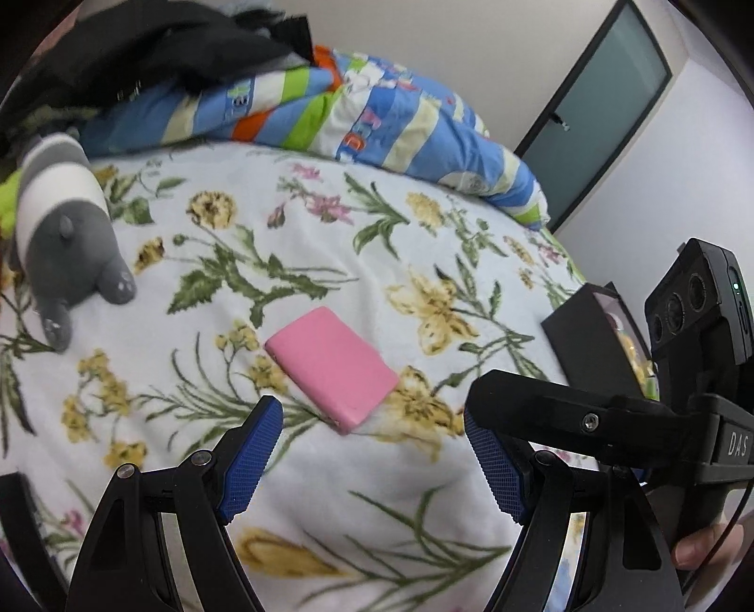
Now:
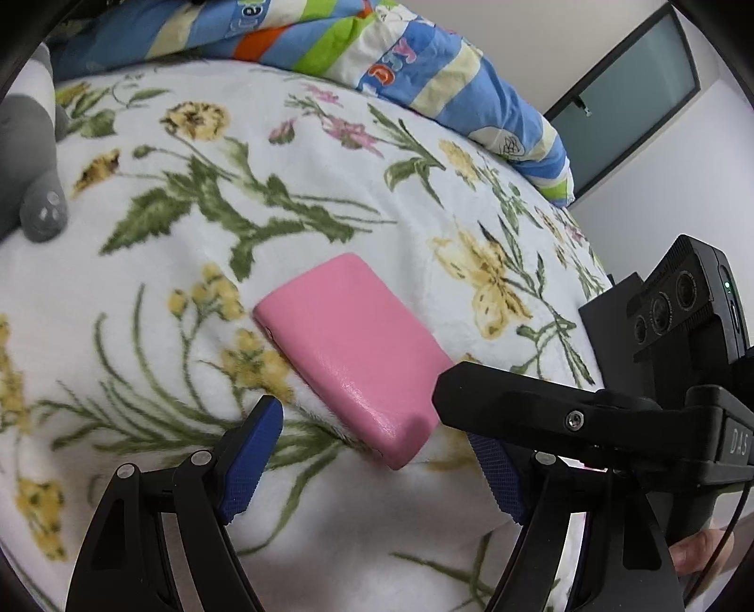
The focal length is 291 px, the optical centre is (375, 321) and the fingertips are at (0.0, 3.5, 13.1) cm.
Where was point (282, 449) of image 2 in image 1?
[282, 419]
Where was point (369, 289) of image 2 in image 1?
[333, 328]
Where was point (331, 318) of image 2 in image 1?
[309, 347]
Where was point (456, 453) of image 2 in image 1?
[396, 430]
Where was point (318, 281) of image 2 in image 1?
[301, 326]
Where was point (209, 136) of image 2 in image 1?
[225, 224]
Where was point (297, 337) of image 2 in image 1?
[290, 358]
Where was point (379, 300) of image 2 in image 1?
[340, 334]
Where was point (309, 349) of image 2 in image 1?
[298, 364]
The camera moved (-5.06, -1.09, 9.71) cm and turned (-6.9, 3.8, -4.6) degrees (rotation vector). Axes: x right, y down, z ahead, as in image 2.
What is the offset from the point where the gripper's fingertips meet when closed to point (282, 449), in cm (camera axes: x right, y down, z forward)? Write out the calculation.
Same point in image 1: (282, 419)
Lens distortion: large, but it has little effect on this depth
Without the rotation = (282, 419) rotated by (6.9, -3.8, 4.6) degrees = (257, 375)
Shift in y = 375 - 449 = -74 px
Pixels from centre = 375 - 321 = 54 px
Depth = (focal length · move down - pixels from centre · move ahead) / shift = (291 · (-1.09) - 54 · 9.71) / (-74) = (-317.19 - 524.34) / (-74) = -841.53 / (-74) = 11.4 cm
Right of the camera ≈ -4.0 cm
Down from the camera ≈ 5.6 cm
Offset = (right, down, depth) - fingertips = (-4.0, 5.6, 11.4) - (0.0, 3.5, 13.1) = (-4.0, 2.1, -1.7) cm
Would the fingertips close on that exact spot? maybe
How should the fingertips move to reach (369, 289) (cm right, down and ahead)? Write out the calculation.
Same point in image 1: (333, 328)
Lens distortion: small
Without the rotation = (333, 328) rotated by (6.9, -3.8, 4.6) degrees = (314, 289)
Shift in x = 314 - 369 = -55 px
Pixels from centre = 314 - 375 = -61 px
Depth = (focal length · move right - pixels from centre · move ahead) / shift = (291 · (-5.06) - (-61) · 9.71) / (-55) = (-1472.46 - (-592.31)) / (-55) = -880.15 / (-55) = 16.0 cm
Right of the camera = (x - centre x) · depth / focal length = (369 - 375) · 16.0 / 291 = -0.3 cm
Down from the camera = (y - centre y) · depth / focal length = (289 - 321) · 16.0 / 291 = -1.8 cm
Offset = (right, down, depth) - fingertips = (-0.3, -1.8, 16.0) - (0.0, 3.5, 13.1) = (-0.3, -5.3, 2.9) cm
Would the fingertips close on that exact spot? no
